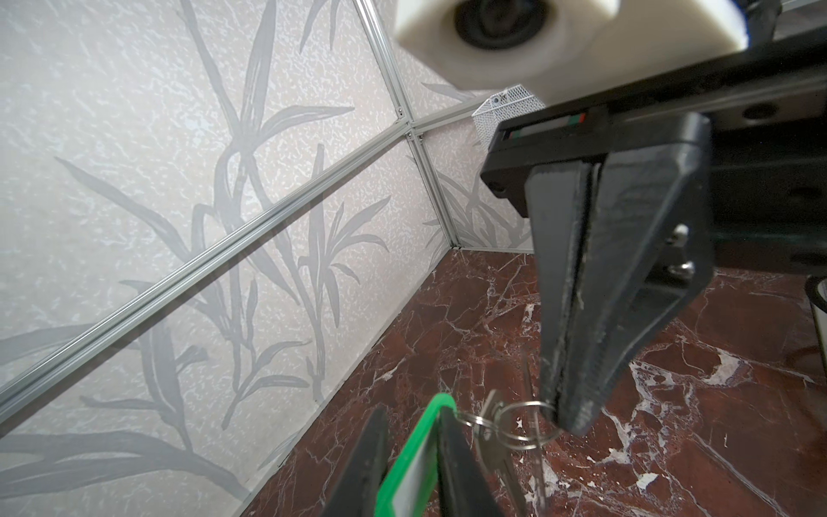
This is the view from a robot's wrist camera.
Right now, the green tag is 19 mm from the gripper tips.
